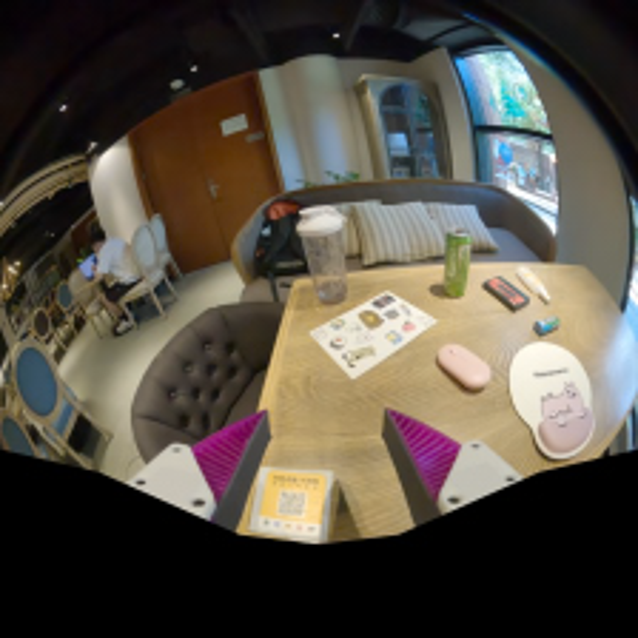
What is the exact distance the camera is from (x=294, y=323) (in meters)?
0.541

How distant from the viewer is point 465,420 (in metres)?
0.287

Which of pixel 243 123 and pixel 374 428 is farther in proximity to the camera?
pixel 243 123

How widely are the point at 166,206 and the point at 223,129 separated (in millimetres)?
1286

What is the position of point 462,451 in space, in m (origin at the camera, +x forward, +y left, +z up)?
(0.087, -0.065, -0.060)

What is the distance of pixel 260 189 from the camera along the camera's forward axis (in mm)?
2693

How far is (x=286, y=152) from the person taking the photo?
2.394 m

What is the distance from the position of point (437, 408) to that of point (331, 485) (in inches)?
7.19

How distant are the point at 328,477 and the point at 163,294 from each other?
3.079 m

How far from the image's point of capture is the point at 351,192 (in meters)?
1.411

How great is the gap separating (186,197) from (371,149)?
93.20 inches

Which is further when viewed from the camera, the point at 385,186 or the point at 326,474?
the point at 385,186

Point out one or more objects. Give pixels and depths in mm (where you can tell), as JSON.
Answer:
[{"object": "clear plastic cup", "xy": [326, 254]}, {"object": "green bottle", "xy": [454, 263], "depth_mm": 460}, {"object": "grey tufted chair", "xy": [200, 365], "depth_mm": 652}, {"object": "wooden table", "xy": [428, 394], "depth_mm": 339}, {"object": "grey sofa", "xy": [400, 195], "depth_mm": 1349}, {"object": "mouse", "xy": [465, 365], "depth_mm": 336}]

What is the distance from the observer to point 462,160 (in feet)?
6.111

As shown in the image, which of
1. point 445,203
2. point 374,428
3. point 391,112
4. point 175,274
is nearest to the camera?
point 374,428

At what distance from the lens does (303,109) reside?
6.656ft

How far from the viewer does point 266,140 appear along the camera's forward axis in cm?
234.8

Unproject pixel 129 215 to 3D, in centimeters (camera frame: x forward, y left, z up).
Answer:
(247.9, 267.5, 145.5)
